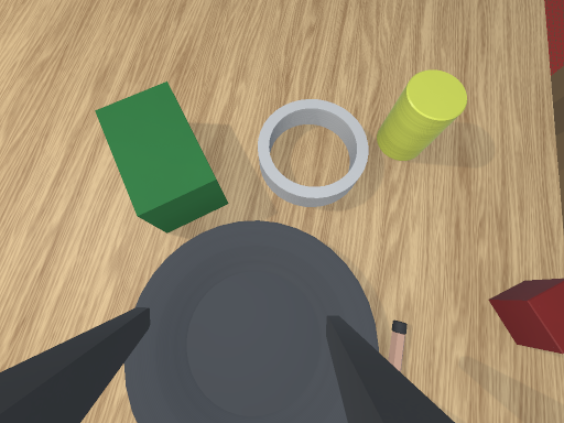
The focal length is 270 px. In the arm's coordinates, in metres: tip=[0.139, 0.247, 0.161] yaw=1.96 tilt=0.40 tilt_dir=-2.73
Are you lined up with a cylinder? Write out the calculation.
Cylinder: pixel (421, 114)
Going straight down, the gripper lands at: (257, 306)
Error right in the picture ≈ 0.116 m
Error up in the picture ≈ 0.140 m
Picture right, in the arm's axes = (cos(yaw), sin(yaw)) = (cos(1.96), sin(1.96)) = (-0.379, 0.925)
Picture up, in the arm's axes = (-sin(yaw), cos(yaw)) = (-0.925, -0.379)
Move = error right × picture right + error up × picture up = 0.116 × (-0.379, 0.925) + 0.140 × (-0.925, -0.379) = (-0.173, 0.054) m
Target = tip + move = (0.139, 0.247) + (-0.173, 0.054) = (-0.034, 0.301) m
Distance to move = √((-0.173)² + 0.054²) = 0.181 m
Lined up (within 0.02 m)? 0.181 ≥ 0.02, so no
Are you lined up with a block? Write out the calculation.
Block: pixel (160, 159)
Going straight down, the gripper lands at: (257, 306)
Error right in the picture ≈ -0.073 m
Error up in the picture ≈ 0.101 m
Picture right, in the arm's axes = (cos(yaw), sin(yaw)) = (cos(1.96), sin(1.96)) = (-0.379, 0.925)
Picture up, in the arm's axes = (-sin(yaw), cos(yaw)) = (-0.925, -0.379)
Move = error right × picture right + error up × picture up = -0.073 × (-0.379, 0.925) + 0.101 × (-0.925, -0.379) = (-0.066, -0.106) m
Target = tip + move = (0.139, 0.247) + (-0.066, -0.106) = (0.073, 0.141) m
Distance to move = √((-0.066)² + (-0.106)²) = 0.125 m
Lined up (within 0.02 m)? 0.125 ≥ 0.02, so no
